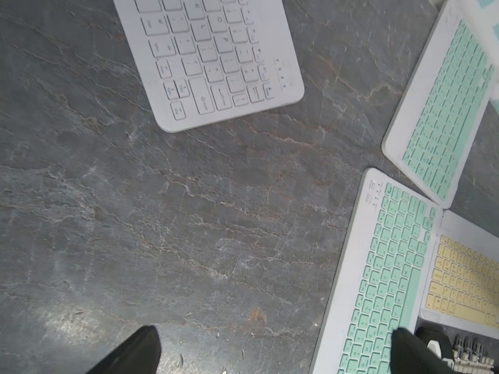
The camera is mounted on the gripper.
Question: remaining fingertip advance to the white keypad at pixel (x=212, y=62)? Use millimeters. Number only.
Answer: 187

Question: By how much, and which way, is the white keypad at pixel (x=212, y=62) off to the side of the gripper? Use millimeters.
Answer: left: 54

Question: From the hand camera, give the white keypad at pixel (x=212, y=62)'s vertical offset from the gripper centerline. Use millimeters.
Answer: up: 100

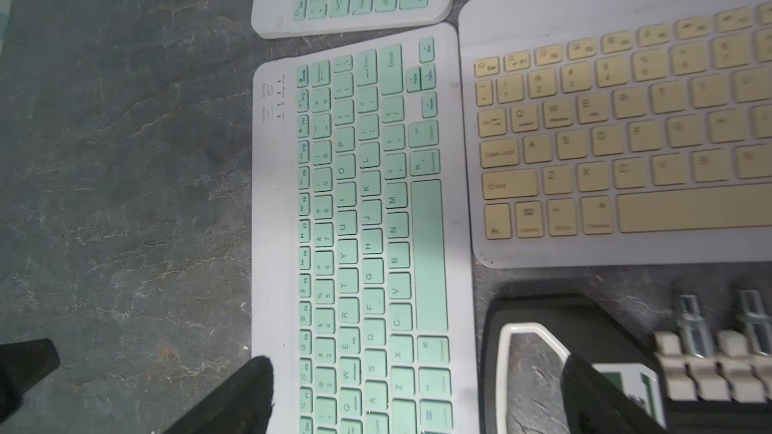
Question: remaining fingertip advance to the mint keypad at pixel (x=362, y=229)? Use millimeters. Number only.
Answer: 110

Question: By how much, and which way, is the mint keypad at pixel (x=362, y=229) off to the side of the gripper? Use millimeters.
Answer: left: 38

